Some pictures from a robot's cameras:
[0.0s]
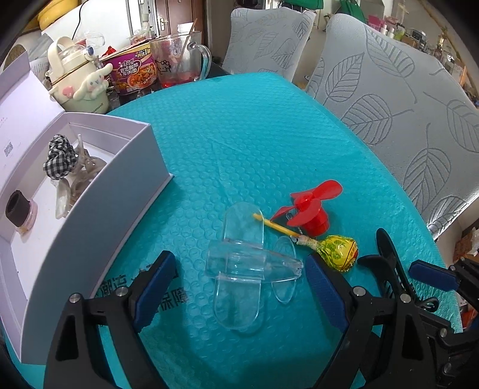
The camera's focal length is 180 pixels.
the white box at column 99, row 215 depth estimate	9.0 centimetres
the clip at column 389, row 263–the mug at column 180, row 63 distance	34.2 centimetres
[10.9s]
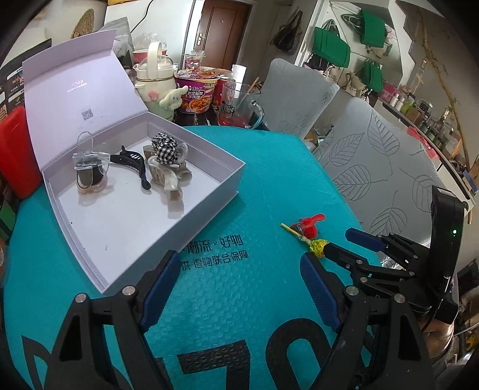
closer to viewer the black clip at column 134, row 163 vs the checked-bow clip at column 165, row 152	The checked-bow clip
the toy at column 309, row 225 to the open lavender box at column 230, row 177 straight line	12.4 centimetres
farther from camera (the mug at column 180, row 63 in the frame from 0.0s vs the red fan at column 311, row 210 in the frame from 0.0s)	The mug
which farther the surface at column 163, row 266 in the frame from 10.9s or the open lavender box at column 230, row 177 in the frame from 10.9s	The open lavender box at column 230, row 177 in the frame from 10.9s
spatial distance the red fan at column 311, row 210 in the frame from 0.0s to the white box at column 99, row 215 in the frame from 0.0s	13.3 centimetres
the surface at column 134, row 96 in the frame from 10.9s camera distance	25.9 centimetres
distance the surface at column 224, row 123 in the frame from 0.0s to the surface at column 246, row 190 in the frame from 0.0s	8.9 centimetres
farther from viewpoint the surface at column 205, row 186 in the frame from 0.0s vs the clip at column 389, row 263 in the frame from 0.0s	The surface at column 205, row 186 in the frame from 0.0s
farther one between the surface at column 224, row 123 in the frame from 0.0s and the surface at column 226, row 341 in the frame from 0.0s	The surface at column 224, row 123 in the frame from 0.0s
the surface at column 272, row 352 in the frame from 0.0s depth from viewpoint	8.3 centimetres
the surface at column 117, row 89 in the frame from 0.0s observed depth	27.6 centimetres
